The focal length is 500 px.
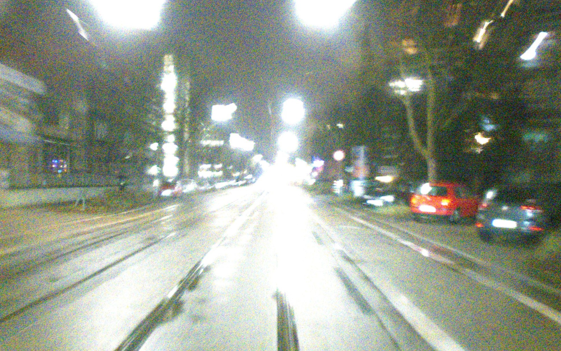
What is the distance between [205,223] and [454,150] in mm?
17275

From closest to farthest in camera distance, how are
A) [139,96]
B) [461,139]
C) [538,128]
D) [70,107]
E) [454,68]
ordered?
[454,68], [461,139], [139,96], [70,107], [538,128]

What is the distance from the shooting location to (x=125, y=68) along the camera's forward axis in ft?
113

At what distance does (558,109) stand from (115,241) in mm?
63181

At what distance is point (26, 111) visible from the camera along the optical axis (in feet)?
90.9

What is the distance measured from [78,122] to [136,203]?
84.2ft

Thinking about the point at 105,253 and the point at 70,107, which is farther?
the point at 70,107

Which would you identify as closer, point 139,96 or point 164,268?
point 164,268

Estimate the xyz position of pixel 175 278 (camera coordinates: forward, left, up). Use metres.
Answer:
(7.83, 1.64, -1.54)

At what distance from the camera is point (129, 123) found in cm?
3225

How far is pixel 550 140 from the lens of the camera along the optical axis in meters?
60.2

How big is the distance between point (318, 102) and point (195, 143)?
24.6 m

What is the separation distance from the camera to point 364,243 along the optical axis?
40.7ft

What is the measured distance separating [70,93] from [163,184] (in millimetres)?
18687

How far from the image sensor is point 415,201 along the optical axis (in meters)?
18.8

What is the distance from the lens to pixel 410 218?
777 inches

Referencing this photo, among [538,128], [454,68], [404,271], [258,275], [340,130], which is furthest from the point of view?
[538,128]

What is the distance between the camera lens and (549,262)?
8.09 meters

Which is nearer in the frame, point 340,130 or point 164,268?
point 164,268

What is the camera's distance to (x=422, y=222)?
18312 mm

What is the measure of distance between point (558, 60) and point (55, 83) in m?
57.5

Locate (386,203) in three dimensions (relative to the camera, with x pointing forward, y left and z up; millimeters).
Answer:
(24392, -5218, -1313)

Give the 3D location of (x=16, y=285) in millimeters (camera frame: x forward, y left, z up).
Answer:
(7241, 3818, -1508)
